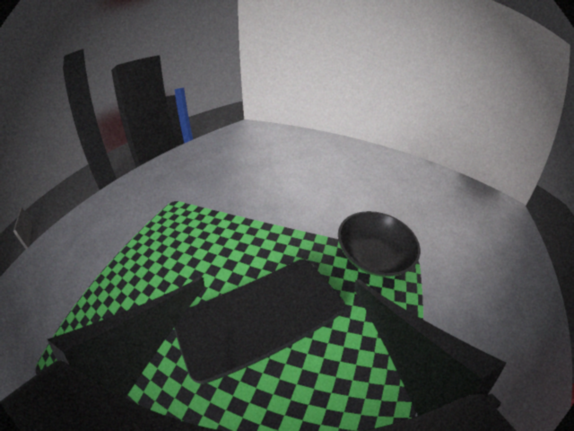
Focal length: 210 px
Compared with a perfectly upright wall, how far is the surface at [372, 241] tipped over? 89 degrees.
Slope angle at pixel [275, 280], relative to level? 0 degrees.
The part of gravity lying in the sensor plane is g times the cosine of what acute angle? 40 degrees.
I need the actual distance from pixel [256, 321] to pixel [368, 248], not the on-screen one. 14.2 cm.
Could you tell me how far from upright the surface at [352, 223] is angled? 33 degrees.
